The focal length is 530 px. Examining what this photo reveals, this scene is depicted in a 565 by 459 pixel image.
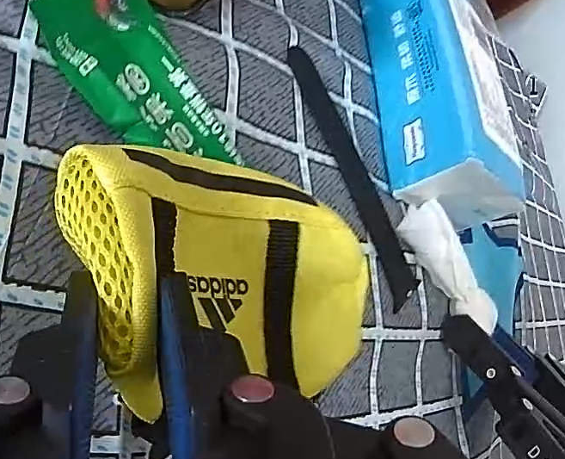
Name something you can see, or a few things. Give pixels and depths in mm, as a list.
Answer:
- blue tissue pack [436,73]: 269 mm
- green snack packet [135,82]: 163 mm
- tissue wad [445,254]: 280 mm

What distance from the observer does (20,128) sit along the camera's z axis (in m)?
0.134

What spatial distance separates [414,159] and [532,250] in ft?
0.886

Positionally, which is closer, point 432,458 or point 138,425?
point 432,458

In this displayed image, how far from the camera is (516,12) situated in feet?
2.584

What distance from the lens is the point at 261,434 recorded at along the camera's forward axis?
0.253 ft

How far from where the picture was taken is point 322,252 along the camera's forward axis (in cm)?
16.0

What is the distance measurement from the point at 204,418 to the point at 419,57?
25.3 cm

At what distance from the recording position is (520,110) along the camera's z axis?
1.948 ft

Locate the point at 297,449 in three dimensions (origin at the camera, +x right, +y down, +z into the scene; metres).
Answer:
(0.004, 0.032, 0.073)

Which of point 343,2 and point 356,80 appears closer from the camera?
point 356,80

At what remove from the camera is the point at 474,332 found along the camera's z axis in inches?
10.70

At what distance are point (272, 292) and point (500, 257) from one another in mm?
275

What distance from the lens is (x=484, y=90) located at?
28.2cm

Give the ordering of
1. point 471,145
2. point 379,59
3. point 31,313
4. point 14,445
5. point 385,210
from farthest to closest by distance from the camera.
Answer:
point 379,59 → point 385,210 → point 471,145 → point 31,313 → point 14,445

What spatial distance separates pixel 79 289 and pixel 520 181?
10.58 inches

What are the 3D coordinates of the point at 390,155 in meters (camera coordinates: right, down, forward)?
(0.060, -0.038, 0.285)

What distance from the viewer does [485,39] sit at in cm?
32.8
